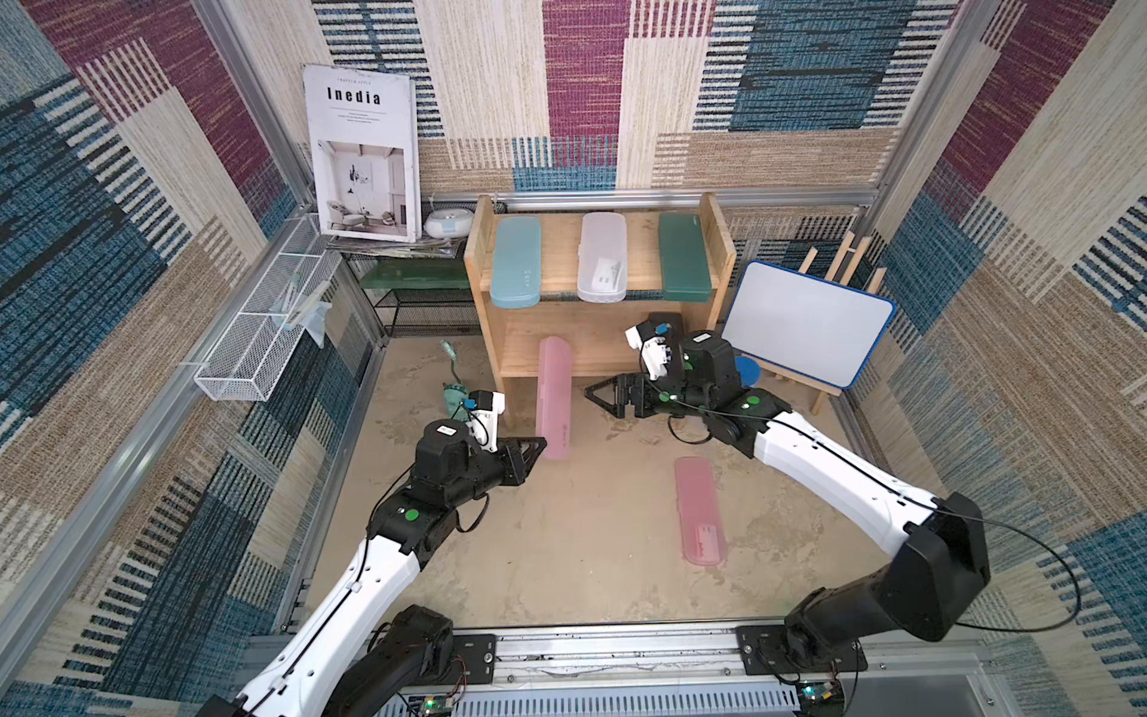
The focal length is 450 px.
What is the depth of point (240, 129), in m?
0.78
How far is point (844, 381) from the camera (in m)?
0.99
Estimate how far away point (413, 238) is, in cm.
85.0
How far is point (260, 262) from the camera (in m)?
0.81
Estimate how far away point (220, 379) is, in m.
0.68
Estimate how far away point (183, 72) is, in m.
0.66
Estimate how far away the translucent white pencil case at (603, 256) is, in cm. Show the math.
Physical size ~ 7.6 cm
Opposite edges: (579, 256), (627, 256)
Apparent size = 627 - 579 = 48 px
Distance from the camera = focal length * physical size / apparent size = 450 * 7.6 / 48 = 71.2 cm
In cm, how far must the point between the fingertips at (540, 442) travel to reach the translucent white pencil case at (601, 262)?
30.8
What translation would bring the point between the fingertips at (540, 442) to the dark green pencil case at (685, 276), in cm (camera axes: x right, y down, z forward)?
22.8, -26.4, -5.4
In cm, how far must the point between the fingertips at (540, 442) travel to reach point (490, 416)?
11.1
